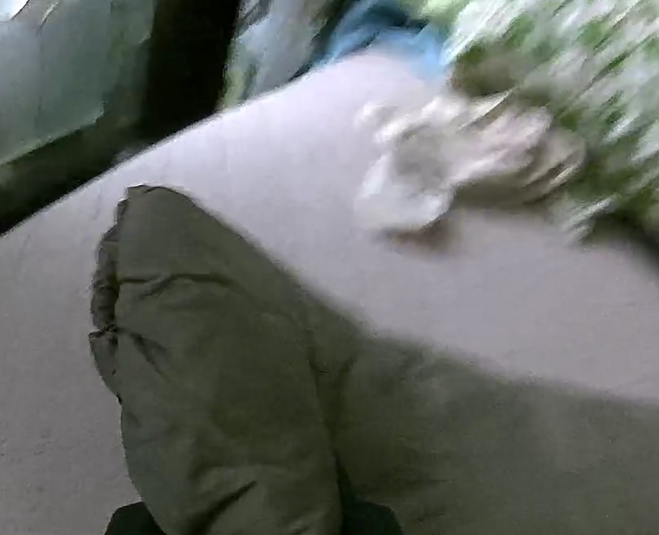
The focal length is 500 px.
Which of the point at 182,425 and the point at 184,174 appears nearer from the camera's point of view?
the point at 182,425

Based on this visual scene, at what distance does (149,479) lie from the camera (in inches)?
3.27

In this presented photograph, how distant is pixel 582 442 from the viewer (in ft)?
0.636

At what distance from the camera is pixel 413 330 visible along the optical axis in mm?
254

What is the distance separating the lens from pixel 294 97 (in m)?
0.398

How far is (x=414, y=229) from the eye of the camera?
0.309m

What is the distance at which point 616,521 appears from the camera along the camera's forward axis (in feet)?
0.538

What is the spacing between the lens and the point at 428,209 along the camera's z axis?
0.308 meters

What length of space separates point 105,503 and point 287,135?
26.7 centimetres

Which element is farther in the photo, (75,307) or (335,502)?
(75,307)

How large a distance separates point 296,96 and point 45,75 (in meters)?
0.349

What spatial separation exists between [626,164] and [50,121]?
0.645 m

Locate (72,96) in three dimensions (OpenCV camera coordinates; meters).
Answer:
(-0.326, -0.239, 0.572)

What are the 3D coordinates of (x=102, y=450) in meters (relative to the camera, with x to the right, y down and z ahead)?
(-0.082, 0.066, 0.160)

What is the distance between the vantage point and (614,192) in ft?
1.282

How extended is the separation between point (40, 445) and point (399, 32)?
1.984 feet

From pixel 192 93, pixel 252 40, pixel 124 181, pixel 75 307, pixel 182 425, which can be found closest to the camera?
pixel 182 425

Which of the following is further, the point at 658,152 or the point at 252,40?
the point at 252,40

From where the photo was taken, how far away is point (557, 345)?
0.951ft

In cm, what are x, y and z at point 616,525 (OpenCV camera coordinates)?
(12.5, 9.9, 16.3)

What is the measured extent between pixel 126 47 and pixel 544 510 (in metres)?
0.689

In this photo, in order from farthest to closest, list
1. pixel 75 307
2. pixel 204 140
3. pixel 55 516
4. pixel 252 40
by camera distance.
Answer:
pixel 252 40 → pixel 204 140 → pixel 75 307 → pixel 55 516

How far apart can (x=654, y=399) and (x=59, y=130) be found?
2.347ft
